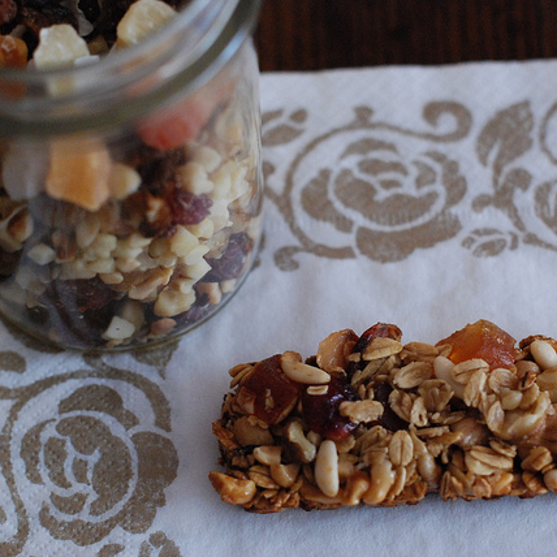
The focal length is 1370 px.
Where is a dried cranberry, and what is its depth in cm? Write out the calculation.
Pixel: (329, 409)
Endpoints: (323, 436), (340, 374)
Size in the image = √((340 - 323)² + (436 - 374)²) = 64 px
Physical size ≈ 1.4 cm
Distance = focal length × physical size / size in the image = 1370 × 1.4 / 64 = 30.0 cm
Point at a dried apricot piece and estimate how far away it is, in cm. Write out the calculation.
Pixel: (482, 344)
Endpoints: (439, 341), (516, 349)
Size in the image = √((516 - 439)² + (349 - 341)²) = 77 px
Physical size ≈ 1.7 cm
Distance = focal length × physical size / size in the image = 1370 × 1.7 / 77 = 30.2 cm
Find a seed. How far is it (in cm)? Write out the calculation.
Pixel: (327, 469)
Endpoints: (326, 439), (328, 496)
Size in the image = √((328 - 326)² + (496 - 439)²) = 57 px
Physical size ≈ 1.2 cm
Distance = focal length × physical size / size in the image = 1370 × 1.2 / 57 = 28.8 cm
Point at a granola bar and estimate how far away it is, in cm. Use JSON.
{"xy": [444, 422], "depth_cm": 29.9}
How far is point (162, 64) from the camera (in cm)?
26.6
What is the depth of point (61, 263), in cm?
29.4
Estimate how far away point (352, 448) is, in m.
0.297
